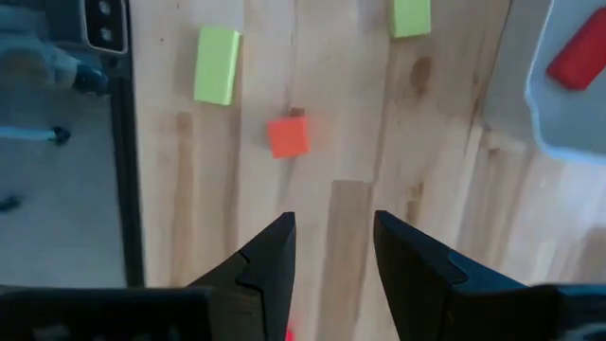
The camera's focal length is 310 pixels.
Tearing strips off a print of this image starting at its bottom, which of the red block at pixel x=578, y=65 or the small orange-red cube at pixel x=287, y=129 is torn away first? -> The small orange-red cube.
Cutting the photo along a vertical line between the small orange-red cube at pixel x=287, y=129 and the red block at pixel x=578, y=65, which half, right or left, would the small orange-red cube at pixel x=287, y=129 end up in? -> Left.
Imagine looking back at the camera from the far side of the scene. Would the small orange-red cube at pixel x=287, y=129 be on your right or left compared to the red block at pixel x=578, y=65? -> Right.
